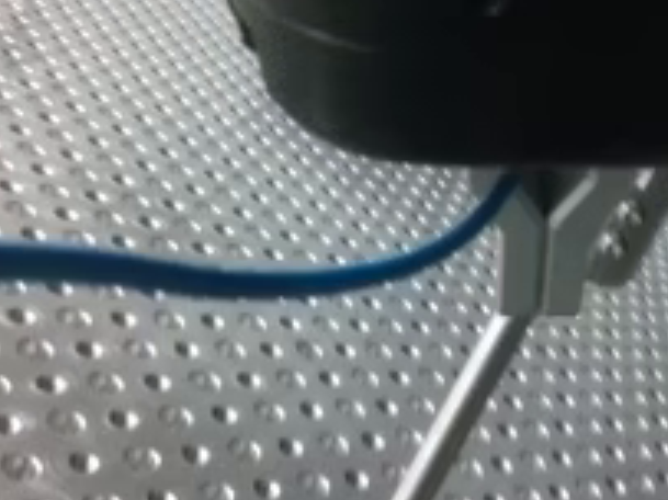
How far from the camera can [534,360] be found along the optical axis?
381mm

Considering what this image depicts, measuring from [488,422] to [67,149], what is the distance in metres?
0.182

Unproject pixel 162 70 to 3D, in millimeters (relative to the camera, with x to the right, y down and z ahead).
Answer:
(-81, -86, 493)

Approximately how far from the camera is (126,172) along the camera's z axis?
15.09 inches

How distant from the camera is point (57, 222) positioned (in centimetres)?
33.3

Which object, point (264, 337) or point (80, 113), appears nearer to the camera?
point (264, 337)

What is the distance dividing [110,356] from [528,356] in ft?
0.550

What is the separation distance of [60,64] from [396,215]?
0.518ft

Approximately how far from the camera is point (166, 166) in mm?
403

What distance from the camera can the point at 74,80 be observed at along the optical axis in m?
0.438

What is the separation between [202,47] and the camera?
54.6 cm

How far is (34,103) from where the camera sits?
1.323 ft

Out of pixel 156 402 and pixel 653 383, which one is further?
pixel 653 383

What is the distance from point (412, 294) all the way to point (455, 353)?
0.123ft

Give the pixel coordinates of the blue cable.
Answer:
(169,271)

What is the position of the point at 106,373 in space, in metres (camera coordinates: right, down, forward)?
(-0.059, 0.033, 0.277)

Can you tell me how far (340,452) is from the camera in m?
0.287

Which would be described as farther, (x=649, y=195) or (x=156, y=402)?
(x=156, y=402)

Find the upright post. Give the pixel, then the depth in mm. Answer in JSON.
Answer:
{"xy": [426, 455], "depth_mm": 208}
